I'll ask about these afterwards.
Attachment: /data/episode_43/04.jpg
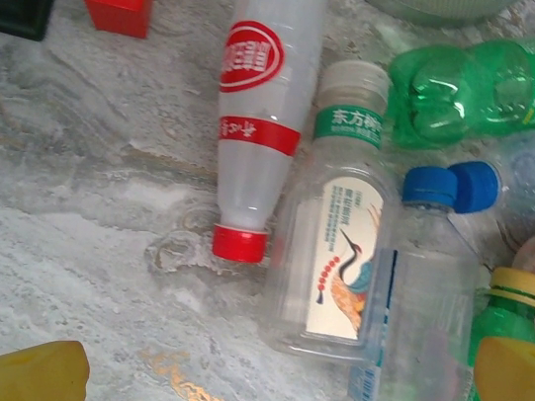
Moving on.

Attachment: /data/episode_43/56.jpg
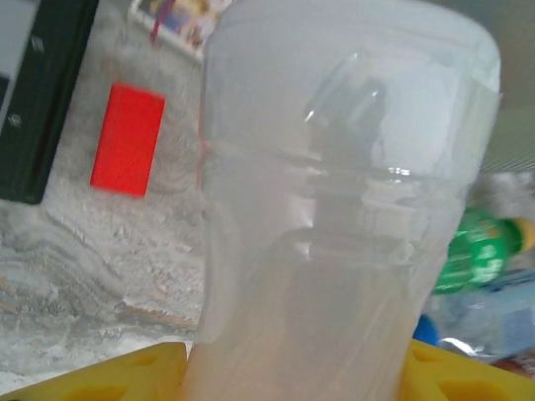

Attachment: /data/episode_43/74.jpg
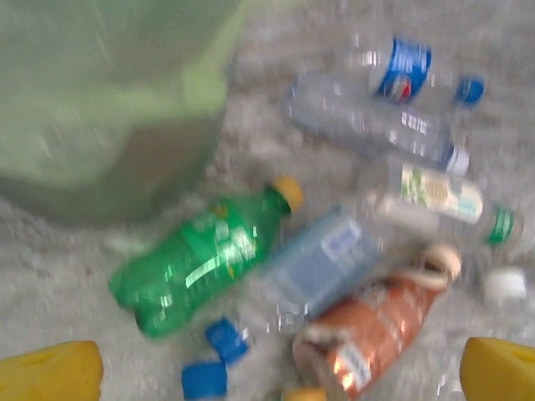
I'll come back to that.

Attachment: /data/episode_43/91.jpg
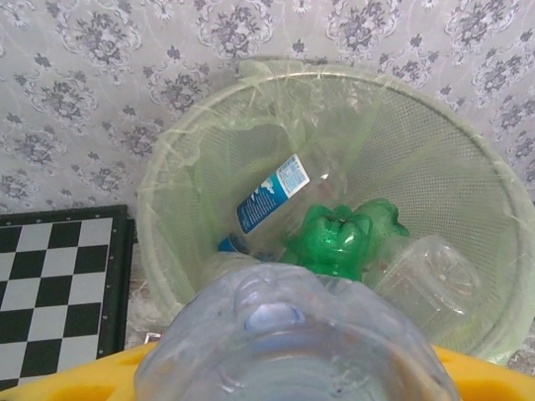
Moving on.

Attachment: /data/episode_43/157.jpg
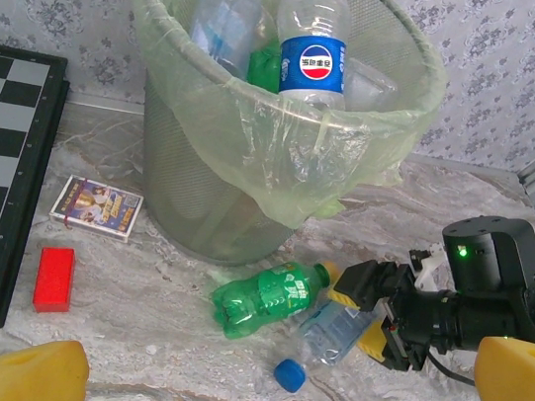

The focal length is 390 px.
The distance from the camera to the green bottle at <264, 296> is 42cm.
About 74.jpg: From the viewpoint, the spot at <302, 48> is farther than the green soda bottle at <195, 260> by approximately 18cm.
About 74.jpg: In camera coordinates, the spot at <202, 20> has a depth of 14cm.
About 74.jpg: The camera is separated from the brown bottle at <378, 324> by 26cm.
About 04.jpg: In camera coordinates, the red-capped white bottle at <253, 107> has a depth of 20cm.
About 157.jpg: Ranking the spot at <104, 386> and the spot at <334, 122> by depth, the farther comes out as the spot at <104, 386>.
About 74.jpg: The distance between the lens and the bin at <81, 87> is 13cm.
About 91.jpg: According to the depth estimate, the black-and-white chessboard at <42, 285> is 48cm from the camera.
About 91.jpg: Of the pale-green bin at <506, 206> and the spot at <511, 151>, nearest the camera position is the pale-green bin at <506, 206>.
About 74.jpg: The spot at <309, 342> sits 26cm from the camera.
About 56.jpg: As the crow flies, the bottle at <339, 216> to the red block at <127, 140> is 17cm.
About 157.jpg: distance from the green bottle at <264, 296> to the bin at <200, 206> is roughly 12cm
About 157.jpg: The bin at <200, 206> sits 39cm from the camera.
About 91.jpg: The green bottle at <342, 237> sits 31cm from the camera.
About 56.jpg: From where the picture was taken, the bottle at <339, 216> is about 7cm away.
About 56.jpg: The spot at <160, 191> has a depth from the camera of 25cm.
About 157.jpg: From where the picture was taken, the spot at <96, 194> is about 47cm away.
